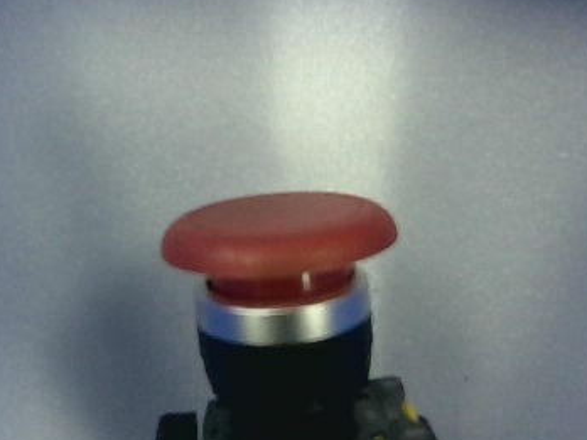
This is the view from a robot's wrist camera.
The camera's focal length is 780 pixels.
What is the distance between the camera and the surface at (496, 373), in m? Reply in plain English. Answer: From where the picture was taken, the surface at (496, 373) is about 0.173 m away.
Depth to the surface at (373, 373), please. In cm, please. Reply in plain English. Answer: The distance between the lens and the surface at (373, 373) is 17.3 cm.
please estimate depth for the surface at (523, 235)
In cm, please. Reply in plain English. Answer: The surface at (523, 235) appears at a camera distance of 16.7 cm.
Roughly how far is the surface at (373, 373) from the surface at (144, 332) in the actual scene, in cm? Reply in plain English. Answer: The surface at (373, 373) and the surface at (144, 332) are 5.0 cm apart.
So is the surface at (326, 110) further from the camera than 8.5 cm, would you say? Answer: yes
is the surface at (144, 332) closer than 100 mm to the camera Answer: no
